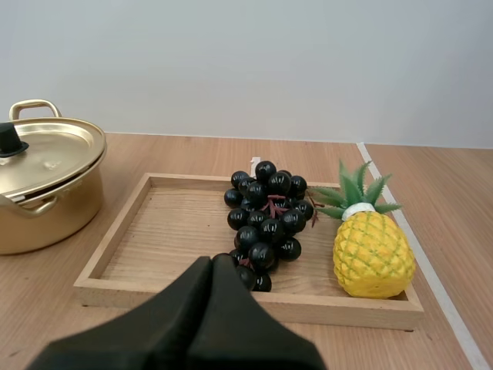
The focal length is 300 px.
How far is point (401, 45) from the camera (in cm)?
39.2
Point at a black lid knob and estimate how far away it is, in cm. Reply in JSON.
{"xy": [11, 144], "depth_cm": 27.4}
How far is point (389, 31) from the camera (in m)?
0.38
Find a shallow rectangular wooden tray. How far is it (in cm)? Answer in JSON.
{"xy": [170, 223], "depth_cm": 30.6}
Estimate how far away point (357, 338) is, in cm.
22.2
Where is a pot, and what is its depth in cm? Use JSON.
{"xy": [51, 156], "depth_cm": 28.5}
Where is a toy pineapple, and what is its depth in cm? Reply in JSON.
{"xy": [373, 257], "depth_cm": 20.7}
